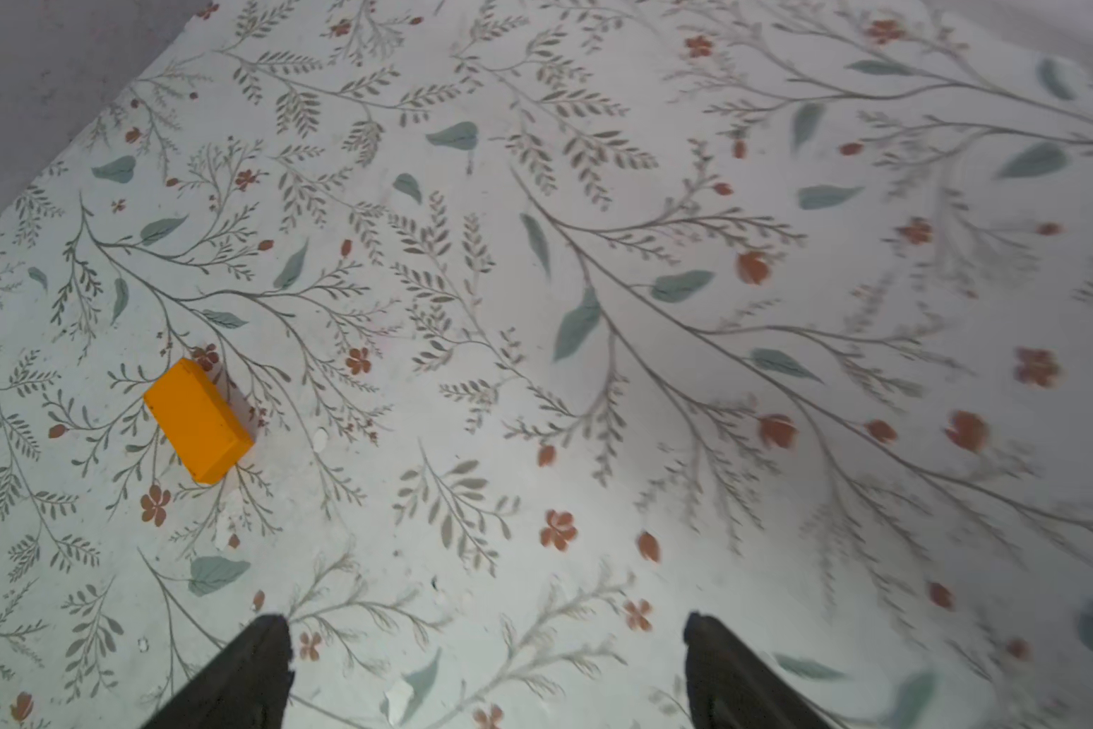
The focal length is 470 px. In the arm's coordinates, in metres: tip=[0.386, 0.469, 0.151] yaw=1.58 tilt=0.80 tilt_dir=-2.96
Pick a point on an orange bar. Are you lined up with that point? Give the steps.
Orange bar: pixel (193, 415)
Going straight down, the gripper lands at: (531, 586)
Gap right in the image ≈ -0.167 m
Gap up in the image ≈ 0.075 m
Image right, in the arm's axes = (cos(yaw), sin(yaw)) = (cos(1.58), sin(1.58)) = (-0.009, 1.000)
Image up, in the arm's axes = (-sin(yaw), cos(yaw)) = (-1.000, -0.009)
Move = gap right × image right + gap up × image up = -0.167 × (-0.009, 1.000) + 0.075 × (-1.000, -0.009) = (-0.073, -0.168) m
Target = tip + move = (0.386, 0.469) + (-0.073, -0.168) = (0.313, 0.301) m
Distance to move = √((-0.073)² + (-0.168)²) = 0.183 m
Lined up (within 0.02 m)? 0.183 ≥ 0.02, so no
